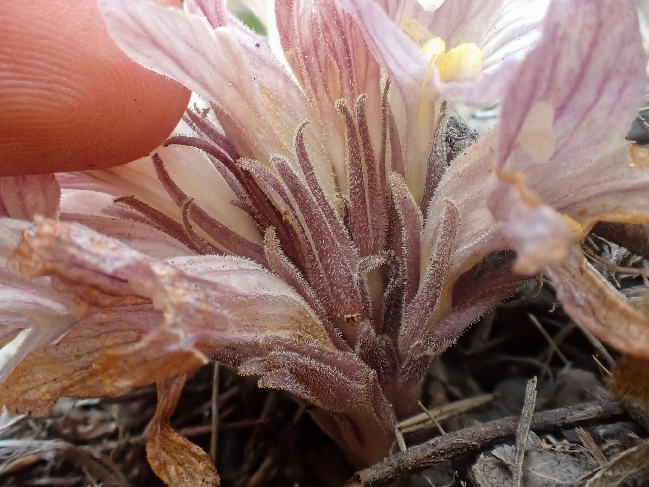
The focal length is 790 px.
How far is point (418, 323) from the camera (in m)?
0.06
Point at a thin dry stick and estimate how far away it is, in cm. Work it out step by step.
Pixel: (215, 413)
Edges: (213, 462), (216, 361)
Size in pixels = √((216 - 213)² + (462 - 361)²) = 101 px
True size ≈ 1.1 cm
Distance from the camera = focal length · true size / size in pixels = 790 · 1.1 / 101 = 8.6 cm
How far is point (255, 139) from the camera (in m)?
0.07
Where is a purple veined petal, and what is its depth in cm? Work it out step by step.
Pixel: (172, 290)
Edges: (11, 262), (333, 345)
Size in pixels = √((333 - 11)² + (345 - 262)²) = 333 px
True size ≈ 2.2 cm
Distance from the camera = focal length · true size / size in pixels = 790 · 2.2 / 333 = 5.2 cm
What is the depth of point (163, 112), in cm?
6.6
